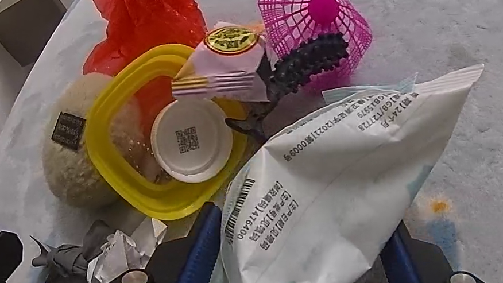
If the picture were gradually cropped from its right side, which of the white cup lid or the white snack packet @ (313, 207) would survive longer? the white cup lid
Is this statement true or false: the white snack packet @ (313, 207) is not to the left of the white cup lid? true
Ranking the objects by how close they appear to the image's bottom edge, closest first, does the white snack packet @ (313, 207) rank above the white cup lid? yes
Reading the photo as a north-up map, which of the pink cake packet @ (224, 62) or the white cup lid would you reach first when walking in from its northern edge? the pink cake packet
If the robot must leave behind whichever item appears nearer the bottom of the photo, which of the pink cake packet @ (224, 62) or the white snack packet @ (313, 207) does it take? the pink cake packet
